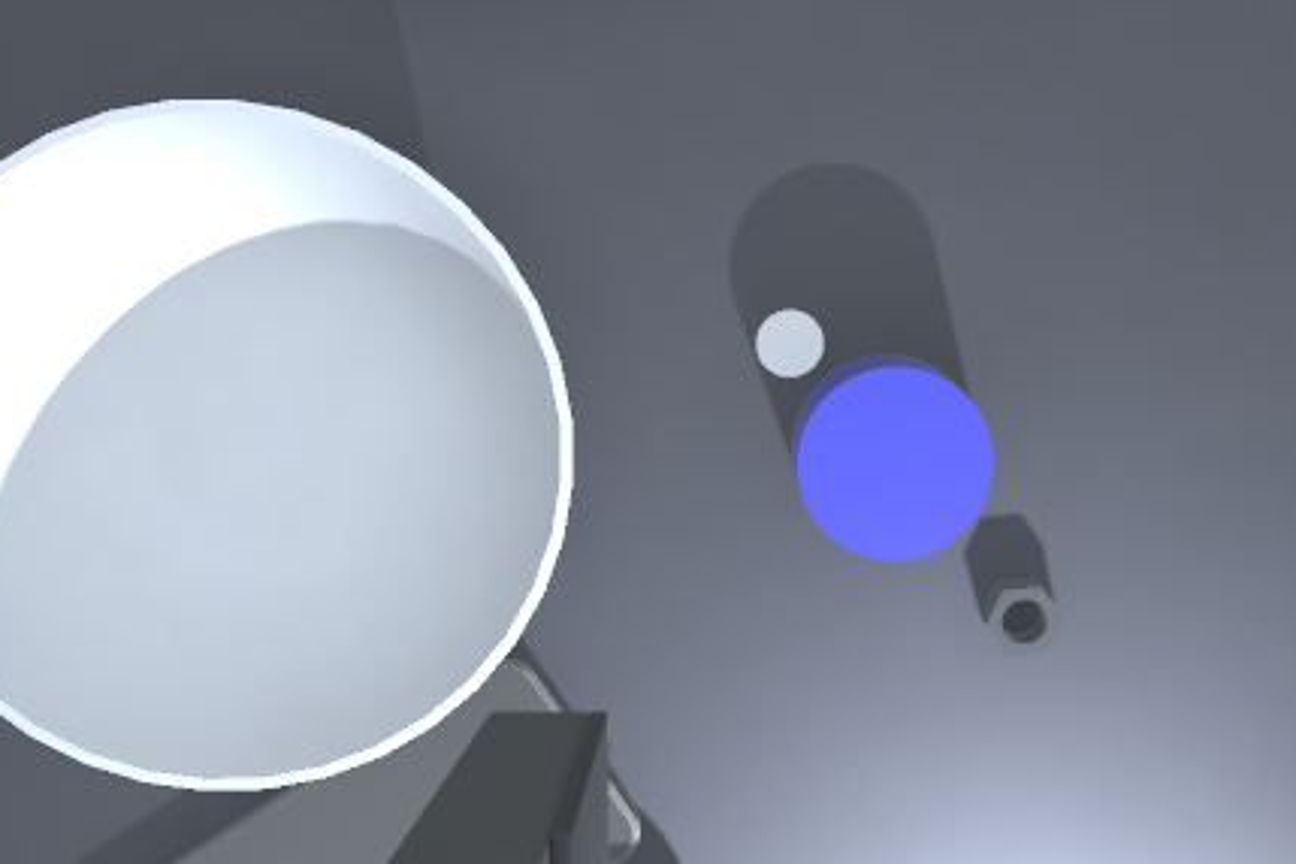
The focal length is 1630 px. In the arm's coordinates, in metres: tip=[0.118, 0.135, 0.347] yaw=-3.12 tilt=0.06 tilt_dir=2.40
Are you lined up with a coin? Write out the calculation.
Coin: at (789, 342)
Going straight down, the gripper lands at: (823, 343)
Error right in the picture: about -0.009 m
Error up in the picture: about 0.000 m
Picture right, in the arm's axes = (cos(yaw), sin(yaw)) = (cos(-3.12), sin(-3.12)) = (-1.000, -0.022)
Picture up, in the arm's axes = (-sin(yaw), cos(yaw)) = (0.022, -1.000)
Move = error right * picture right + error up * picture up = -0.009 * (-1.000, -0.022) + 0.000 * (0.022, -1.000) = (0.009, 0.000) m
Goal = tip + move = (0.118, 0.135) + (0.009, 0.000) = (0.127, 0.135) m
Distance to move = sqrt(0.009^2 + 0.000^2) = 0.009 m
Lined up (within 0.02 m)? 0.009 < 0.02, so yes
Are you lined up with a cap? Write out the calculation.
Cap: at (892, 457)
Going straight down, the gripper lands at: (823, 343)
Error right in the picture: about 0.016 m
Error up in the picture: about -0.028 m
Picture right, in the arm's axes = (cos(yaw), sin(yaw)) = (cos(-3.12), sin(-3.12)) = (-1.000, -0.022)
Picture up, in the arm's axes = (-sin(yaw), cos(yaw)) = (0.022, -1.000)
Move = error right * picture right + error up * picture up = 0.016 * (-1.000, -0.022) + (-0.028) * (0.022, -1.000) = (-0.017, 0.028) m
Goal = tip + move = (0.118, 0.135) + (-0.017, 0.028) = (0.101, 0.163) m
Distance to move = sqrt((-0.017)^2 + 0.028^2) = 0.033 m
Lined up (within 0.02 m)? 0.033 >= 0.02, so no
